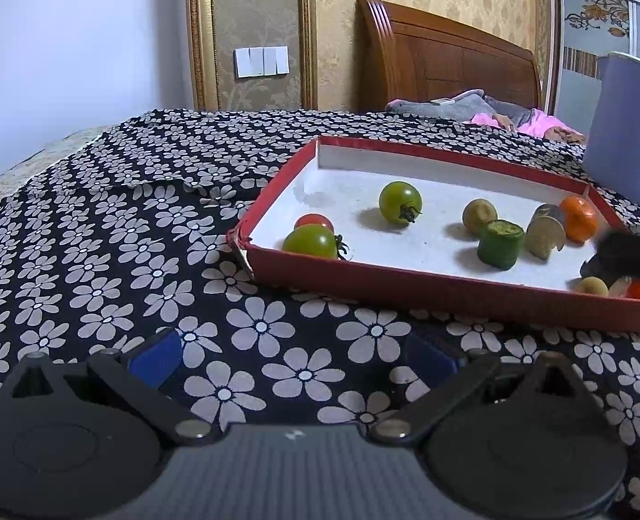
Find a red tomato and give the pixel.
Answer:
(314, 220)

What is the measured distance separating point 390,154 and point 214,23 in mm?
754

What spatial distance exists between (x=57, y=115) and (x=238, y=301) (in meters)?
0.861

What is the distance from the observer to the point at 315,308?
0.188 metres

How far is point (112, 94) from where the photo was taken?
0.717m

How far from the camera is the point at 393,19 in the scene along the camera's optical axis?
1.026 meters

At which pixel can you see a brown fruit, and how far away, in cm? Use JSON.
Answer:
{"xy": [479, 213], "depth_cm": 23.9}

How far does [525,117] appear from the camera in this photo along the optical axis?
135.9cm

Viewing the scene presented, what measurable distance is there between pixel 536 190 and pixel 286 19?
904 mm

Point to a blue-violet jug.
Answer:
(625, 126)

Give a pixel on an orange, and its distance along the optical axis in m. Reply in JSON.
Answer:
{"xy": [580, 217], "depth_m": 0.237}

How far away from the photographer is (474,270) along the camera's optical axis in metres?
0.222

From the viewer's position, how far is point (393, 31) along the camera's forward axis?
3.395ft

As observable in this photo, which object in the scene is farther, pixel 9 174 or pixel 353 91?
pixel 353 91

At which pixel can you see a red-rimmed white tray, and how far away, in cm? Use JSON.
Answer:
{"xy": [442, 284], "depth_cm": 17.2}

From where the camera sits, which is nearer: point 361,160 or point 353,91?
point 361,160

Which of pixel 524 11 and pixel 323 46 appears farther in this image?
pixel 524 11

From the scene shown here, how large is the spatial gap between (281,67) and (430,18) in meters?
0.787

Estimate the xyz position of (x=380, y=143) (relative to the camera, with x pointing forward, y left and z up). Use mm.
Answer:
(324, -62, 115)

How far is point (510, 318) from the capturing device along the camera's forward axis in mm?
180

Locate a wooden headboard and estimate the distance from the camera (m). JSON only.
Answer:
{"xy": [446, 67], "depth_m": 1.260}

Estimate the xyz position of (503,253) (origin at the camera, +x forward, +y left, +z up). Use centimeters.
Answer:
(21.3, -12.8, 0.3)

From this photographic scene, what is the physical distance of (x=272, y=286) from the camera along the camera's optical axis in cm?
20.6
